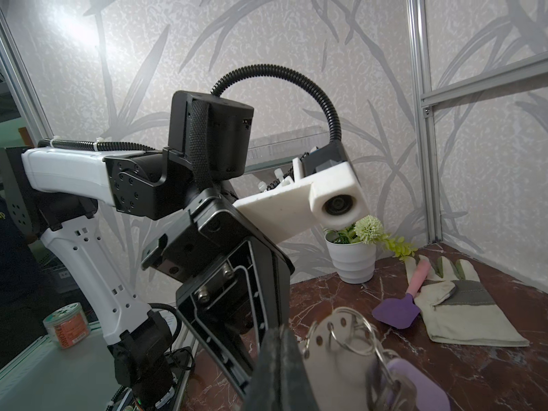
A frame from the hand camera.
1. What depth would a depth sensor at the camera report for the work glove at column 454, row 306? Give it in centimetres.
45.0
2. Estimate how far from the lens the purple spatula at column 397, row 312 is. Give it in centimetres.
46.0
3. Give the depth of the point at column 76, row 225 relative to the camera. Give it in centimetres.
35.9
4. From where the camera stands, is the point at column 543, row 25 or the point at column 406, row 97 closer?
point at column 543, row 25
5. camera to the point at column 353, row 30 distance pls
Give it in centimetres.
63.0
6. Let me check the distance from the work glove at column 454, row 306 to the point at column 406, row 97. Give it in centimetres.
53.0
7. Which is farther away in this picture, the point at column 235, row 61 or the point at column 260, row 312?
point at column 235, row 61
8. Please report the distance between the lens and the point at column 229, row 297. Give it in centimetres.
14.4
